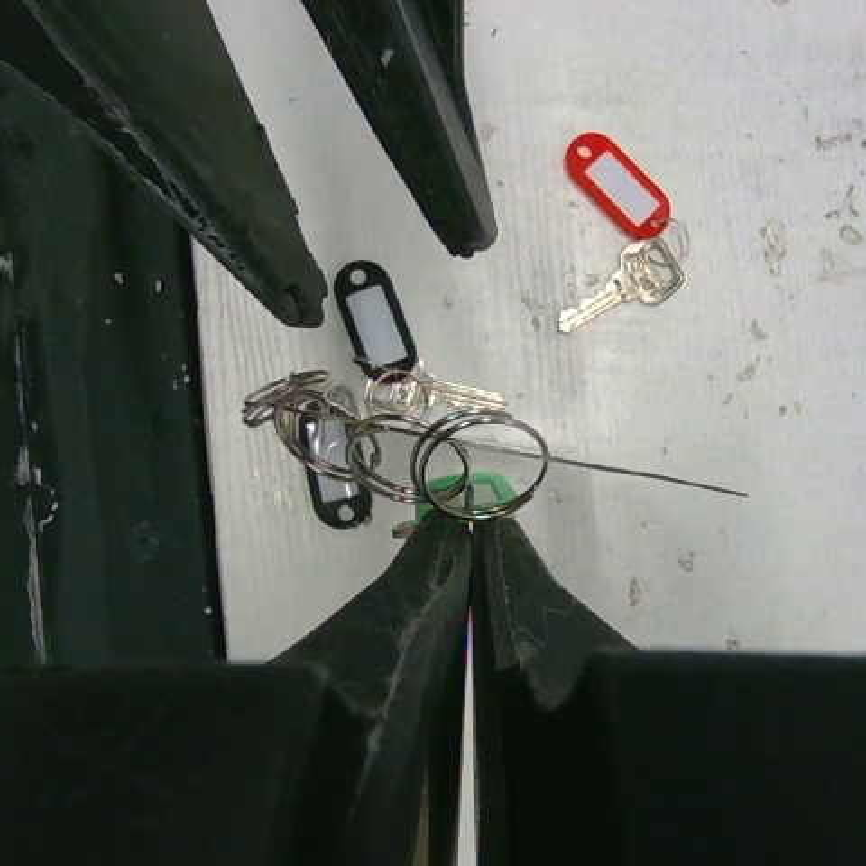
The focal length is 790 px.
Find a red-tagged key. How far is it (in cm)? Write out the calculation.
Position in the image: (610, 179)
Endpoints: (573, 141), (662, 230)
Size in pixels = √((662 − 573)² + (230 − 141)²) = 126 px
Physical size ≈ 4.9 cm
Depth = focal length × physical size / size in pixels = 790 × 4.9 / 126 = 30.7 cm
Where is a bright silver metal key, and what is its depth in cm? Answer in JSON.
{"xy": [646, 280], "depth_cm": 30.6}
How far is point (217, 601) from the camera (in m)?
0.294
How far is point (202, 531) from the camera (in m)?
0.294
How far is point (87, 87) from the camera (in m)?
0.094
